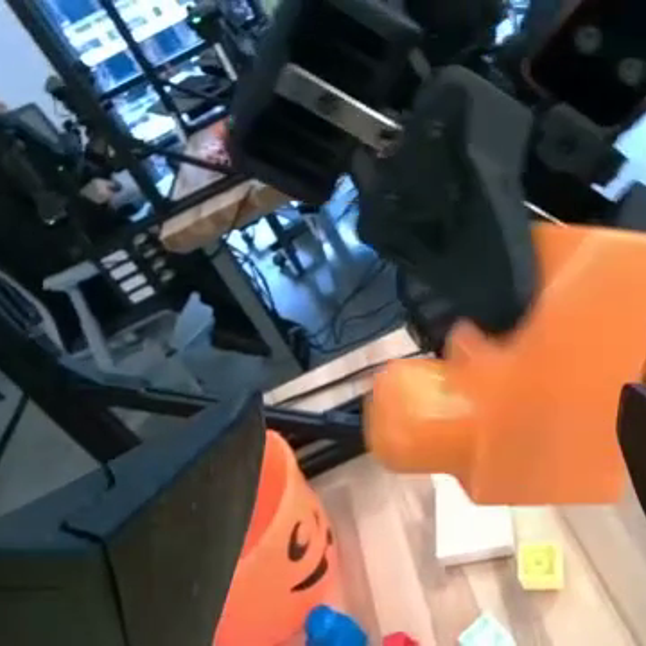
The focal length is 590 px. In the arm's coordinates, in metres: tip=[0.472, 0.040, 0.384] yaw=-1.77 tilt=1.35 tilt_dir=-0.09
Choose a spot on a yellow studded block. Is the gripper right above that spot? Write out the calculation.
Yellow studded block: at (539, 555)
Spot straight below the gripper: (504, 507)
Offset right in the image ≈ -0.054 m (measured parallel to the ground, though from here the point appears right of the landing spot)
Offset up in the image ≈ 0.202 m (measured parallel to the ground, though from here the point appears below the landing spot)
Image right, in the arm's axes = (cos(yaw), sin(yaw)) = (cos(-1.77), sin(-1.77)) = (-0.198, -0.980)
Image up, in the arm's axes = (-sin(yaw), cos(yaw)) = (0.980, -0.198)
Move = offset right × image right + offset up × image up = -0.054 × (-0.198, -0.980) + 0.202 × (0.980, -0.198) = (0.209, 0.013) m
Target = tip + move = (0.472, 0.040) + (0.209, 0.013) = (0.681, 0.053) m
Length of the move = √(0.209² + 0.013²) = 0.209 m
Lined up (within 0.02 m)? 0.209 ≥ 0.02, so no
